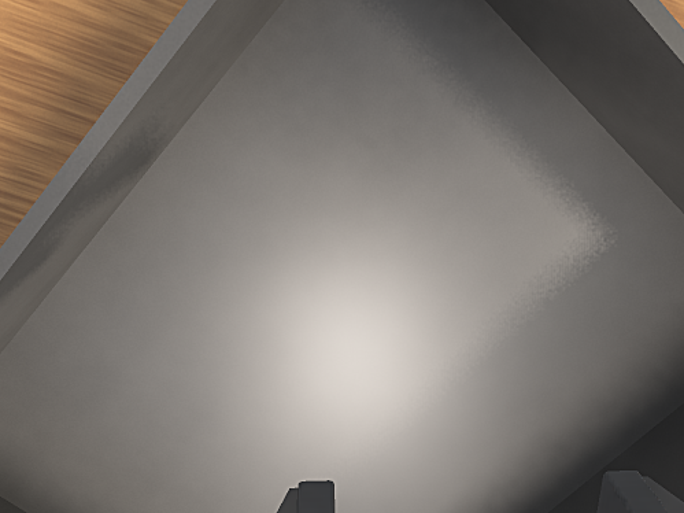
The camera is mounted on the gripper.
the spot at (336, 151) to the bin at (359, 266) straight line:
5 cm.
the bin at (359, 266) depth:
23 cm.
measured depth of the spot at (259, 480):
27 cm.
